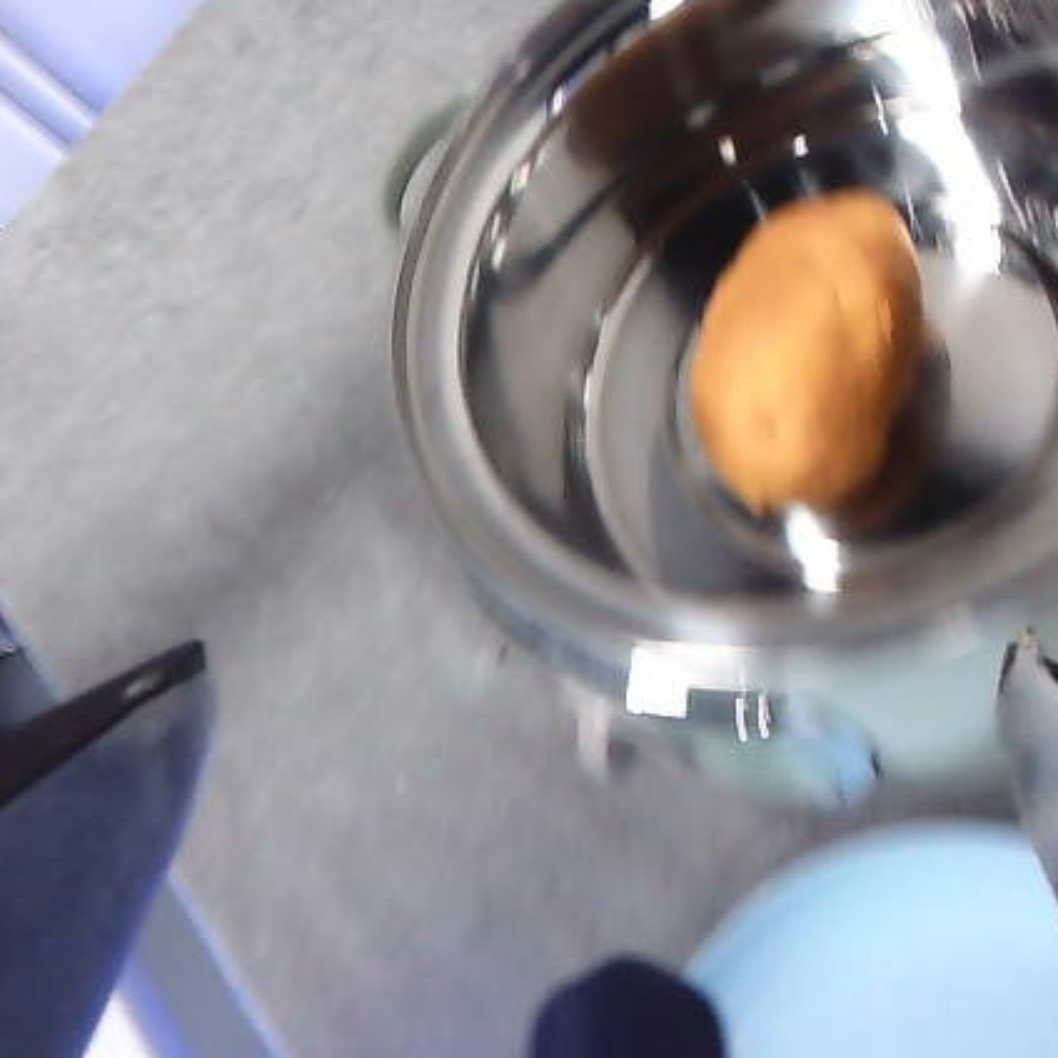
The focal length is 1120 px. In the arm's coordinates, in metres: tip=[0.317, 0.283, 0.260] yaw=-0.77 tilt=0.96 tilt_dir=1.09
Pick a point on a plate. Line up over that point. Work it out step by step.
Plate: pixel (917, 959)
Spot straight below the gripper: (906, 940)
Gap right in the image ~ 0.003 m
Gap up in the image ~ -0.004 m
Image right, in the arm's axes = (cos(yaw), sin(yaw)) = (cos(-0.77), sin(-0.77)) = (0.718, -0.696)
Image up, in the arm's axes = (-sin(yaw), cos(yaw)) = (0.696, 0.718)
Move = gap right * image right + gap up * image up = 0.003 * (0.718, -0.696) + (-0.004) * (0.696, 0.718) = (-0.001, -0.005) m
Goal = tip + move = (0.317, 0.283) + (-0.001, -0.005) = (0.316, 0.278) m
Length of the move = sqrt((-0.001)**2 + (-0.005)**2) = 0.005 m
Lined up before moving (within 0.02 m)? 0.005 < 0.02, so yes
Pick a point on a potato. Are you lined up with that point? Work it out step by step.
Potato: pixel (804, 350)
Spot straight below the gripper: (906, 940)
Gap right in the image ~ 0.005 m (measured parallel to the ground, though from here the point appears left of the landing spot)
Gap up in the image ~ 0.134 m
Image right, in the arm's axes = (cos(yaw), sin(yaw)) = (cos(-0.77), sin(-0.77)) = (0.718, -0.696)
Image up, in the arm's axes = (-sin(yaw), cos(yaw)) = (0.696, 0.718)
Move = gap right * image right + gap up * image up = 0.005 * (0.718, -0.696) + 0.134 * (0.696, 0.718) = (0.097, 0.093) m
Goal = tip + move = (0.317, 0.283) + (0.097, 0.093) = (0.414, 0.376) m
Length of the move = sqrt(0.097**2 + 0.093**2) = 0.134 m
Lined up (within 0.02 m)? 0.134 >= 0.02, so no
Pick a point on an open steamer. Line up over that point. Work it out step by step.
Open steamer: pixel (545, 585)
Spot straight below the gripper: (906, 940)
Gap right in the image ~ -0.060 m
Gap up in the image ~ 0.067 m
Image right, in the arm's axes = (cos(yaw), sin(yaw)) = (cos(-0.77), sin(-0.77)) = (0.718, -0.696)
Image up, in the arm's axes = (-sin(yaw), cos(yaw)) = (0.696, 0.718)
Move = gap right * image right + gap up * image up = -0.060 * (0.718, -0.696) + 0.067 * (0.696, 0.718) = (0.004, 0.090) m
Goal = tip + move = (0.317, 0.283) + (0.004, 0.090) = (0.321, 0.373) m
Length of the move = sqrt(0.004**2 + 0.090**2) = 0.090 m
Lined up before moving (within 0.02 m)? 0.090 >= 0.02, so no
